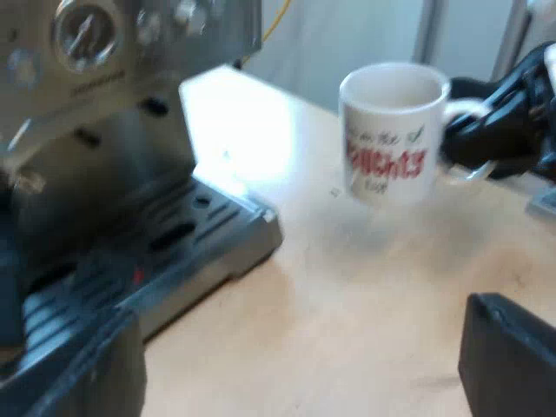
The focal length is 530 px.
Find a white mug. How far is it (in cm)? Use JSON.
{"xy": [398, 147], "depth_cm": 39.8}
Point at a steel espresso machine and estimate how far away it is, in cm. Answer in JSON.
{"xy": [116, 239], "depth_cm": 49.2}
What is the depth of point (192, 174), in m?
0.575
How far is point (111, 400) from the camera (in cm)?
10.0
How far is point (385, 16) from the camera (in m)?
1.357
